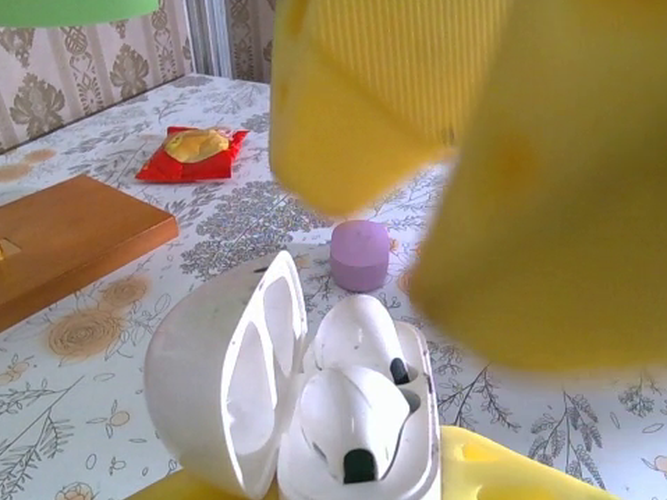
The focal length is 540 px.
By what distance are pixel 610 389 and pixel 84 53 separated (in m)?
0.637

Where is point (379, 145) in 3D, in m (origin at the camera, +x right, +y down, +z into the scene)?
(0.007, -0.016, 0.083)

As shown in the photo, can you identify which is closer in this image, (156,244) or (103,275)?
(103,275)

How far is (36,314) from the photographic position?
1.146 feet

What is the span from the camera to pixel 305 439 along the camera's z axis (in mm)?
68

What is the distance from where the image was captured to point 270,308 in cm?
8.2

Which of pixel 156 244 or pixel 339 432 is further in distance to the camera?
pixel 156 244

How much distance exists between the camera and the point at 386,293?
0.365 meters

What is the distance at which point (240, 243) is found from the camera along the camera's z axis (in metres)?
0.418

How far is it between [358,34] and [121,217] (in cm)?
37.5

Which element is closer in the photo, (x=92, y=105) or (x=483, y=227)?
(x=483, y=227)

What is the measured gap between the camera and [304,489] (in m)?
0.061

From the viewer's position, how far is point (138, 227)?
40.3cm

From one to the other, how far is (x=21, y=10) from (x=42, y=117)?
1.375 ft

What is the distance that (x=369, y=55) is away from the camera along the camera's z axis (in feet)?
0.254

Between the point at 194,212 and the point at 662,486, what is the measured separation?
0.372 metres

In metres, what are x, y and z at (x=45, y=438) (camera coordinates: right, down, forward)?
(-0.142, 0.093, 0.271)

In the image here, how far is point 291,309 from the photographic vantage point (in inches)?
3.55

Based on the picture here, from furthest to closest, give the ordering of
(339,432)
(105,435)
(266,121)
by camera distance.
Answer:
(266,121)
(105,435)
(339,432)

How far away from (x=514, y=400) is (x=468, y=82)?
0.243 metres

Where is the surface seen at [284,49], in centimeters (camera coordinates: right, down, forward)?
(-0.8, -3.1, 8.5)

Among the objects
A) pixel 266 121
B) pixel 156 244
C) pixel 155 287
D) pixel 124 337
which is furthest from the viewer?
pixel 266 121

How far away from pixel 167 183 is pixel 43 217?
0.116m
